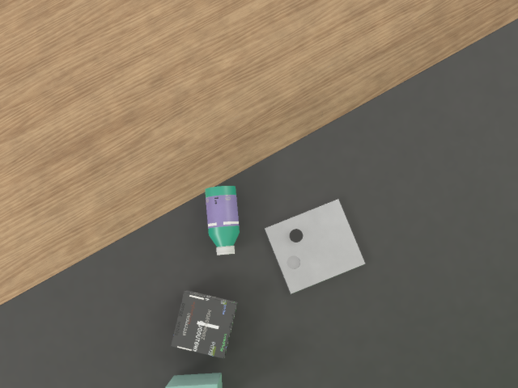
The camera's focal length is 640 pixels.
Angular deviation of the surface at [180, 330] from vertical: 90°
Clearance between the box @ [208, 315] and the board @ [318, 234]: 9 centimeters
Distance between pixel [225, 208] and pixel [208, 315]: 18 centimeters
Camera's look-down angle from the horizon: 84°
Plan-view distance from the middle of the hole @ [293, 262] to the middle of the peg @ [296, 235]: 5 centimeters
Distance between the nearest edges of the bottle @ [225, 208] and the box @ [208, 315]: 7 centimeters
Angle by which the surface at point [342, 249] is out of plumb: 90°
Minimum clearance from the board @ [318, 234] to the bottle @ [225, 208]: 4 centimeters
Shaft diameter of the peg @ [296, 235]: 2 centimeters
